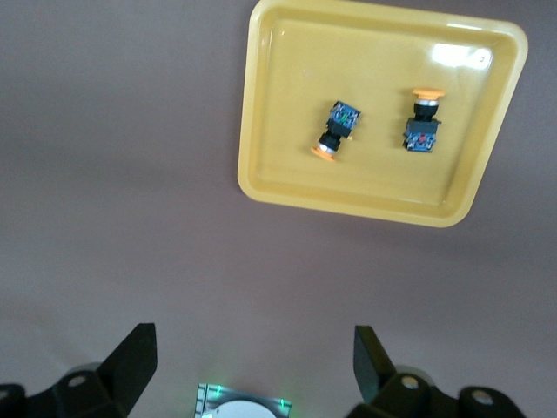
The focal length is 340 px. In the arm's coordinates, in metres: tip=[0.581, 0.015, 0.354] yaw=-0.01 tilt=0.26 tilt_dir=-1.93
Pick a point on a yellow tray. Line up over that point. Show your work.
Yellow tray: at (278, 183)
Spot straight below the gripper: (292, 165)
Gap right in the picture: about -0.020 m
Gap up in the picture: about -0.027 m
Picture right, in the arm's axes = (cos(yaw), sin(yaw)) = (cos(-0.01), sin(-0.01)) = (1.000, -0.010)
Picture up, in the arm's axes = (-sin(yaw), cos(yaw)) = (0.010, 1.000)
Move = gap right * picture right + gap up * picture up = -0.020 * (1.000, -0.010) + (-0.027) * (0.010, 1.000) = (-0.020, -0.027) m
Goal = tip + move = (0.581, 0.015) + (-0.020, -0.027) = (0.561, -0.012) m
Distance to move = sqrt((-0.020)^2 + (-0.027)^2) = 0.034 m
Lined up to begin with (within 0.02 m)? 0.034 >= 0.02, so no
